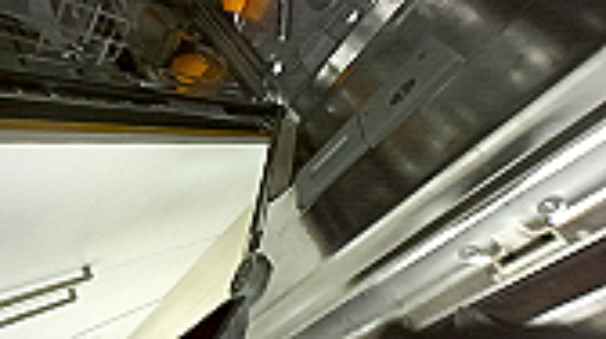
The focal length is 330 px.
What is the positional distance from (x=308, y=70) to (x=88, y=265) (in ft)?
2.330

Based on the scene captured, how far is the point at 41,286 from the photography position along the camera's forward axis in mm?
736

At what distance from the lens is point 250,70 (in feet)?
2.580

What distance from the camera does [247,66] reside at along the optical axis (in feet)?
2.585

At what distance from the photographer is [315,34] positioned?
71.2 centimetres

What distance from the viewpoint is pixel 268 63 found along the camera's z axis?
2.576 ft

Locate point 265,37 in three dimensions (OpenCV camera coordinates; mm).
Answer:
(-89, -318, 785)

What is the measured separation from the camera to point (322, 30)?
702 mm

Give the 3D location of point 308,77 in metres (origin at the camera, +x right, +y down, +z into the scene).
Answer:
(0.014, -0.204, 0.723)

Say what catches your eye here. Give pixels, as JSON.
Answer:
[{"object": "steel inner door", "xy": [434, 153]}]

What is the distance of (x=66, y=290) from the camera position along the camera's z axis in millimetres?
783

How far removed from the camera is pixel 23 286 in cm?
69.6
